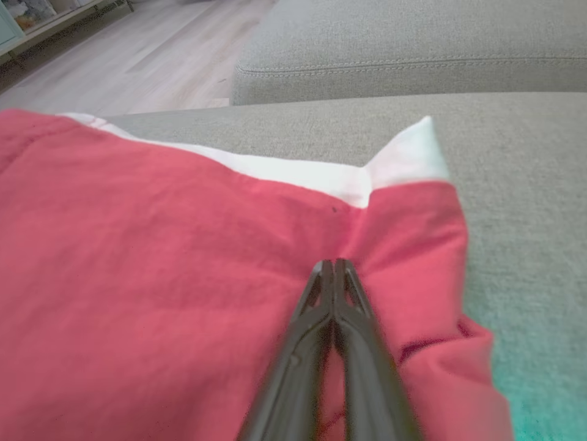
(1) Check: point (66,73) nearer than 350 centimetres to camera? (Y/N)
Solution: Y
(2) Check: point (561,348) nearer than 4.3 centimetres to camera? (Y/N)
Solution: N
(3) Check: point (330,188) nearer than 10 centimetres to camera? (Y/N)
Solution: N
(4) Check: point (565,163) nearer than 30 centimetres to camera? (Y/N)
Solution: Y
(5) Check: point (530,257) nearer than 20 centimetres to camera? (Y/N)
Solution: Y
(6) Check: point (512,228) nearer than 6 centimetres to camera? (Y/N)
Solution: N
